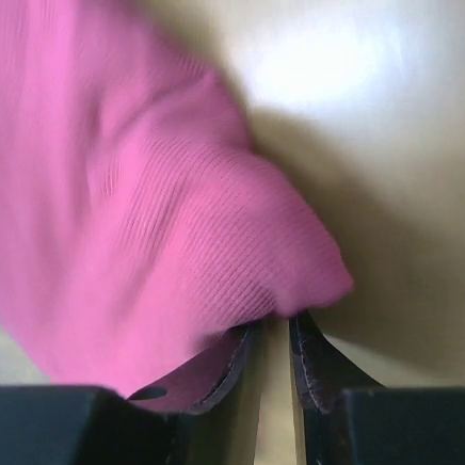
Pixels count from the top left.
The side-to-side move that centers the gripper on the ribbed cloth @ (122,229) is 5.1cm left.
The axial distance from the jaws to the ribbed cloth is 1.6cm.
